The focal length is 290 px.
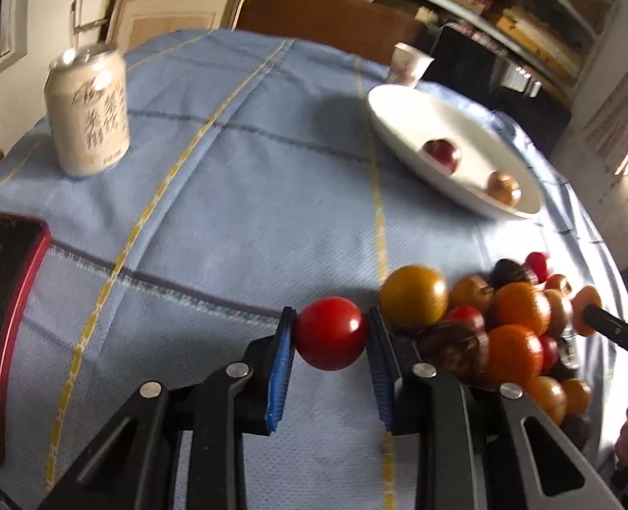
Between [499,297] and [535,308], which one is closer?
[535,308]

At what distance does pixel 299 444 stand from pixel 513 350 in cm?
12.2

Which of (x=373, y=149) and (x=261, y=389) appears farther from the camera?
(x=373, y=149)

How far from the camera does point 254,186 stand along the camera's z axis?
0.657 ft

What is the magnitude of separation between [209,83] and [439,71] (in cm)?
117.3

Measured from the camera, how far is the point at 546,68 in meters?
0.932

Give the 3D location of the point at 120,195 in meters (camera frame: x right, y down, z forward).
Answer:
(-0.134, -0.039, 0.163)

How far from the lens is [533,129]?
113.3cm

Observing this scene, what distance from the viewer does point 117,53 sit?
4.94 inches

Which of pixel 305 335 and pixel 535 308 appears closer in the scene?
pixel 305 335

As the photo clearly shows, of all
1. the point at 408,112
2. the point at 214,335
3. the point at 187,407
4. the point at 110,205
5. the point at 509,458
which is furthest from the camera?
the point at 408,112

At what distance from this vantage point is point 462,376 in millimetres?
124

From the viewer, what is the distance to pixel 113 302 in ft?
0.406

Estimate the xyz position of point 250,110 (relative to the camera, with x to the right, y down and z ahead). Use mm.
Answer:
(-67, -146, 263)

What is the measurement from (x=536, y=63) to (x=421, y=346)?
5.706ft

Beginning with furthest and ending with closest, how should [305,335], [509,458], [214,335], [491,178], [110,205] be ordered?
[491,178] > [110,205] > [214,335] > [305,335] > [509,458]

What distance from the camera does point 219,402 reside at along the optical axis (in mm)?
66

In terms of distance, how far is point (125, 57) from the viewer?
275 mm

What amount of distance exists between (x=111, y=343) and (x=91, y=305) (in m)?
0.026

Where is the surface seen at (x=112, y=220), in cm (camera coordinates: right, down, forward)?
(-12.9, -2.0, 15.1)

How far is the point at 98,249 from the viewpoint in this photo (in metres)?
0.137

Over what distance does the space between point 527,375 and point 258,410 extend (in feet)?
0.484

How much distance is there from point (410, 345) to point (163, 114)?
0.279 metres
